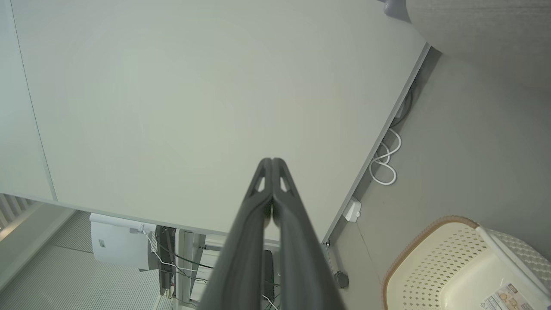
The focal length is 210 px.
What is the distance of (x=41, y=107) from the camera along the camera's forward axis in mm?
641

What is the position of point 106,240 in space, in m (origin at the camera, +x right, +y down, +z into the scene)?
(-0.829, 0.426, 1.005)

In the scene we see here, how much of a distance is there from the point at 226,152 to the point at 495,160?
0.720m

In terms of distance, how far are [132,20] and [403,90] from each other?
80.9cm

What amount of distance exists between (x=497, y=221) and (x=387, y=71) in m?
0.462

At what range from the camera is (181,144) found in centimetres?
72.6

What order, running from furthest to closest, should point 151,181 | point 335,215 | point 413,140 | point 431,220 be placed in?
point 335,215, point 151,181, point 413,140, point 431,220

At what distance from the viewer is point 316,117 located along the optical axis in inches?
27.24

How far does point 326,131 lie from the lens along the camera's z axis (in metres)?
0.718

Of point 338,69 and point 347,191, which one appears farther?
point 347,191

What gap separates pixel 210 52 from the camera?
0.587 meters

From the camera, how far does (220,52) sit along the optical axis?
23.14 inches

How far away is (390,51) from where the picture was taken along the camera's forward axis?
600mm

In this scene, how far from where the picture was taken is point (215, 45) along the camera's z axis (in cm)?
57.9

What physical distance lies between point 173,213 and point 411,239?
0.873 meters

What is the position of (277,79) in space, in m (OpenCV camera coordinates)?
(0.009, -0.223, 0.629)

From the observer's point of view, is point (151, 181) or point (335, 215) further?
point (335, 215)

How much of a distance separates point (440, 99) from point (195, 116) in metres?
0.745

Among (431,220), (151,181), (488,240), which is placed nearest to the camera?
(488,240)

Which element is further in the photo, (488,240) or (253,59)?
(253,59)

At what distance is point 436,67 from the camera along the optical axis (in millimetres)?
630

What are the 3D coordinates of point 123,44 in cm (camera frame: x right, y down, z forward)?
(-41.9, -30.3, 56.6)

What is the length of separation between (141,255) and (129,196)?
1.541 feet
